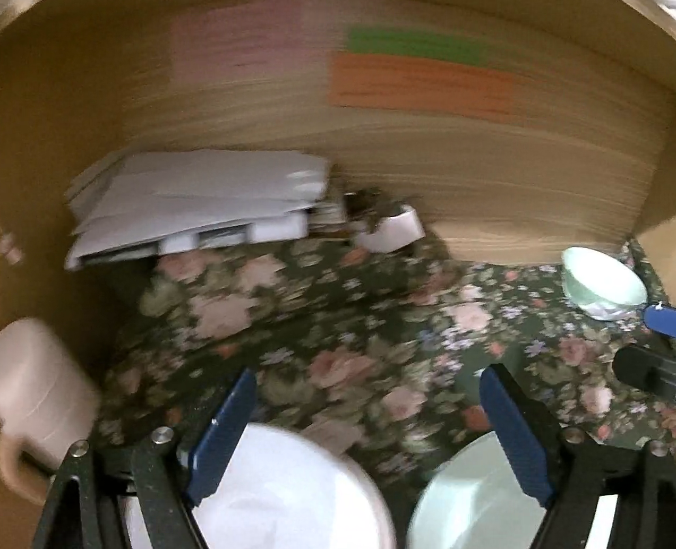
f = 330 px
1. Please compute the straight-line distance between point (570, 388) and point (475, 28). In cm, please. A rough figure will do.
Just about 40 cm.
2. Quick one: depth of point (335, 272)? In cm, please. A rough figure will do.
The camera is 29 cm from point (335, 272).
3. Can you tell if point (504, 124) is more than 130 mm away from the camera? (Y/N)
Y
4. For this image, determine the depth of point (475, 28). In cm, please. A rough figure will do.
Looks like 25 cm.
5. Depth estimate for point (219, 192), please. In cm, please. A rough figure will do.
It's about 25 cm away.
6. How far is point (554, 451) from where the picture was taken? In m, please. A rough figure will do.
Its depth is about 0.06 m.
